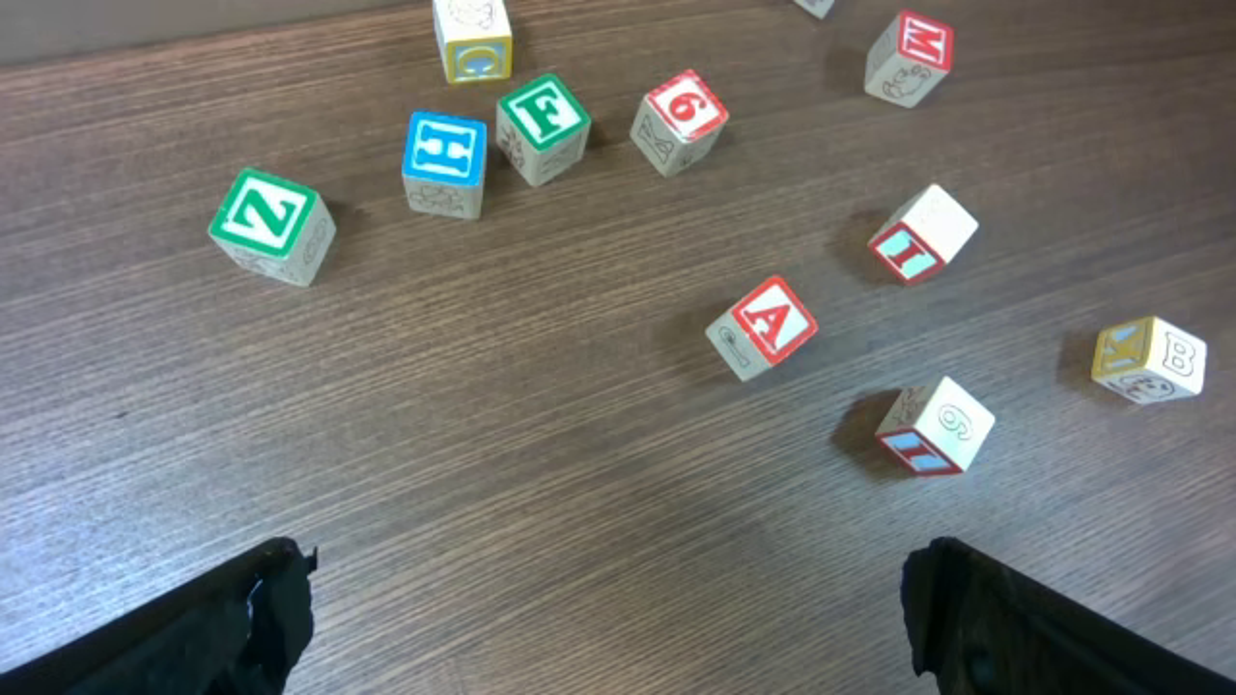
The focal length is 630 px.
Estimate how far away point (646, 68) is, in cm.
31.2
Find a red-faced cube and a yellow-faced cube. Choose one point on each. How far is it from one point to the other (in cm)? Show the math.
Red-faced cube: at (765, 327), depth ≈ 25.4 cm
Yellow-faced cube: at (1148, 356), depth ≈ 29.0 cm
Difference in the image plane ≈ 18.8 cm
Depth difference = 29.0 - 25.4 = 3.6 cm
Total distance = sqrt(difference in the image plane^2 + depth difference^2) = sqrt(18.8^2 + 3.6^2) = 19.1 cm
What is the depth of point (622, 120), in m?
0.301
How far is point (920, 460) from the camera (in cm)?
27.1
